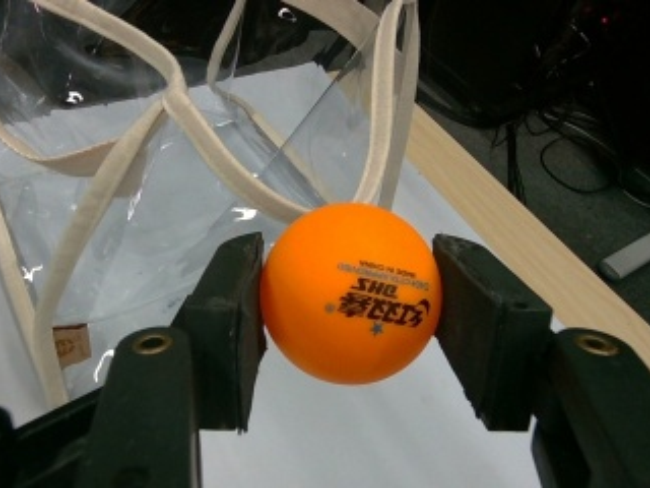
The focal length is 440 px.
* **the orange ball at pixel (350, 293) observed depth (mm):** 69
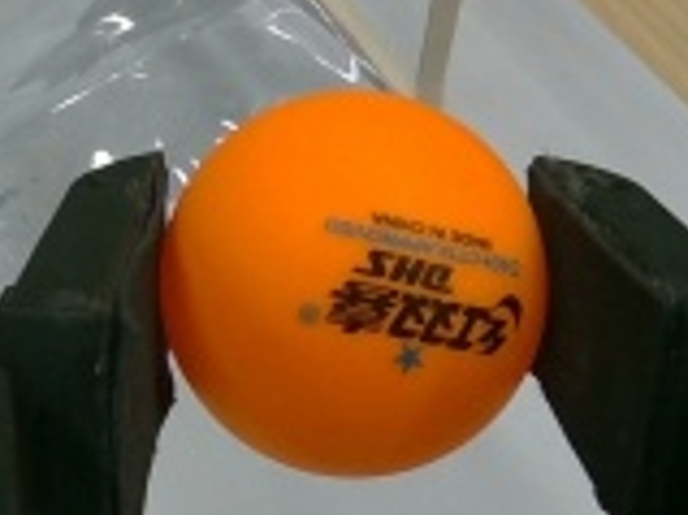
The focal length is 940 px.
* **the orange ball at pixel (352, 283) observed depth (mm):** 69
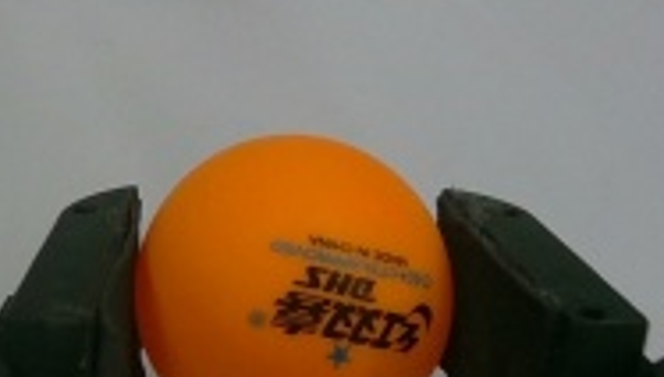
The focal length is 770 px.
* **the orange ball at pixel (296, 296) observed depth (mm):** 67
